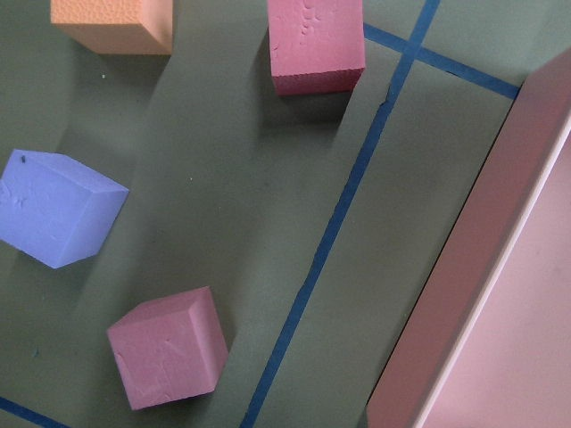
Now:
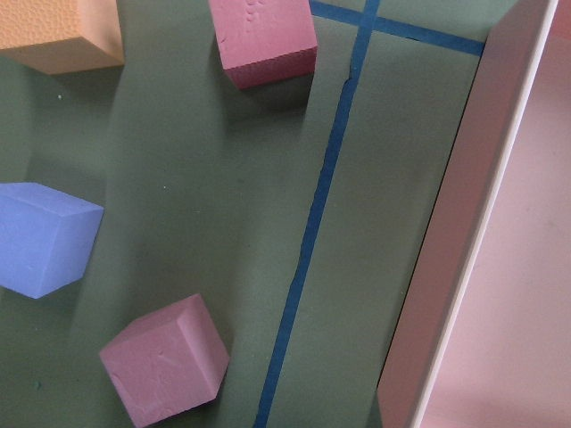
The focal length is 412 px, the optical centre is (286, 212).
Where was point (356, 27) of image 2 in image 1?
[400, 53]
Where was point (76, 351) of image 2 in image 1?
[79, 325]
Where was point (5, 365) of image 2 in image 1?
[7, 328]
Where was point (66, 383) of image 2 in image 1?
[64, 355]
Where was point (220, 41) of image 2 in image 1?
[273, 48]
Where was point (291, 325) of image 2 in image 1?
[293, 331]
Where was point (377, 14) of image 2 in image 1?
[422, 45]
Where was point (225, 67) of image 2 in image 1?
[273, 74]
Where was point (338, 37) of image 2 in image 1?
[381, 60]
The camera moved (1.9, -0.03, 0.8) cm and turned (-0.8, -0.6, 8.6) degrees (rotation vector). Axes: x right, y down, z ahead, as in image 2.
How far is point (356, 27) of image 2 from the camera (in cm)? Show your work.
In image 1: (400, 53)
Lens distortion: small
Without the rotation = (400, 53) rotated by (0.8, 0.6, -8.6) degrees = (380, 30)
Shift in x = 380 - 356 = 24 px
Pixels from centre = 380 - 286 = 94 px
Depth = (focal length · move right - pixels from centre · move ahead) / shift = (412 · 1.9 - 94 · 0.8) / 24 = (782.8 - 75.2) / 24 = 707.6 / 24 = 29.5 cm
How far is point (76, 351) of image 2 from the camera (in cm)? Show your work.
In image 1: (79, 325)
Lens distortion: small
Without the rotation = (79, 325) rotated by (0.8, 0.6, -8.6) degrees = (104, 347)
Shift in x = 104 - 76 = 28 px
Pixels from centre = 104 - 286 = -182 px
Depth = (focal length · move right - pixels from centre · move ahead) / shift = (412 · 1.9 - (-182) · 0.8) / 28 = (782.8 - (-145.6)) / 28 = 928.4 / 28 = 33.2 cm
